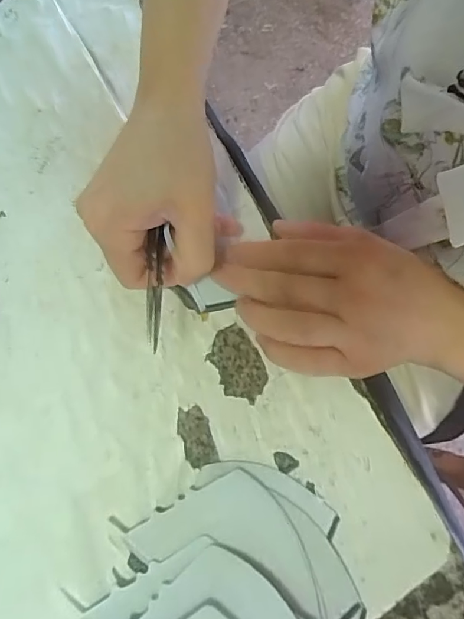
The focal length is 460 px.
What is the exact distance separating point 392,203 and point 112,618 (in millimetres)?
288

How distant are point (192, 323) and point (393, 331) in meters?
0.111

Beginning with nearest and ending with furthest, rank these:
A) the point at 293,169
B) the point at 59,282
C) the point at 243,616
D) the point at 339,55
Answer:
the point at 243,616, the point at 59,282, the point at 293,169, the point at 339,55

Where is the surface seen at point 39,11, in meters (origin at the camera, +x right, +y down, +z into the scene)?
(-0.146, -0.226, 0.295)

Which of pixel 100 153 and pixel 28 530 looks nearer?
pixel 28 530

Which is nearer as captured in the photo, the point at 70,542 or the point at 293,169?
the point at 70,542

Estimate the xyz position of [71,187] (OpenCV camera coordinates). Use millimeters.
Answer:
(-105, -80, 280)

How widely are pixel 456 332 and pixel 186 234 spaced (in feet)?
0.528

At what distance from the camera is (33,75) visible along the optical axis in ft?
0.944

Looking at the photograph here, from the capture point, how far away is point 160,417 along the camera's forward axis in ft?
0.889

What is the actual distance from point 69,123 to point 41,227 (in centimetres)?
7.7

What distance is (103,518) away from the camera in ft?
0.849

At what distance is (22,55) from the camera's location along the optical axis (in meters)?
0.290

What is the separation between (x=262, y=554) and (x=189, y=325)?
117 mm

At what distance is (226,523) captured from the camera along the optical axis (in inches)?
10.26

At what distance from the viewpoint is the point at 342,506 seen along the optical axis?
0.281 metres

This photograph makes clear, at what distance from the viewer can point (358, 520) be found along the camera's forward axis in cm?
28.2

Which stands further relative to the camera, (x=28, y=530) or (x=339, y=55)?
(x=339, y=55)

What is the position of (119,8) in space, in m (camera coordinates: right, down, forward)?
(-0.087, -0.234, 0.308)

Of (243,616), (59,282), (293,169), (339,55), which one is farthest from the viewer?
(339,55)

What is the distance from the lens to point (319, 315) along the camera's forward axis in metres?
0.253

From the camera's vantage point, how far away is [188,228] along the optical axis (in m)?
0.233

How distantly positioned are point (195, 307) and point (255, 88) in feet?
3.565
